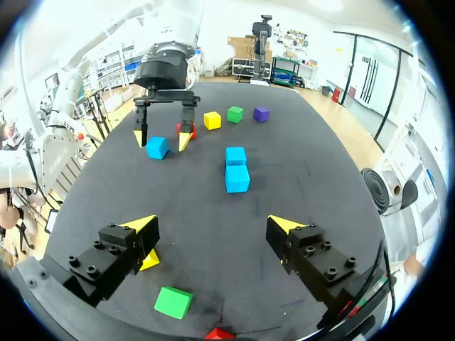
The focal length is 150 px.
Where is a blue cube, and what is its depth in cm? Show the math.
Location: (237, 177)
Endpoints: (236, 166), (238, 192)
Size in the image = √((238 − 236)² + (192 − 166)²) = 26 px
Actual size ≈ 3.9 cm
Depth = focal length × actual size ÷ size in the image = 150 × 3.9 ÷ 26 = 22.5 cm
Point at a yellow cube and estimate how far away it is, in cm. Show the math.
Location: (212, 118)
Endpoints: (212, 111), (212, 129)
Size in the image = 129 − 111 = 18 px
Actual size ≈ 4.2 cm
Depth = focal length × actual size ÷ size in the image = 150 × 4.2 ÷ 18 = 35.0 cm
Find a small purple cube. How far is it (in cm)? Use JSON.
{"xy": [261, 115], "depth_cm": 35.8}
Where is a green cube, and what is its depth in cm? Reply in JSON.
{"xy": [234, 111], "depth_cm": 34.8}
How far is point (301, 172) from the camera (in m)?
0.253
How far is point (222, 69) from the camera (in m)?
3.524
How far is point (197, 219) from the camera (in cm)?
19.3
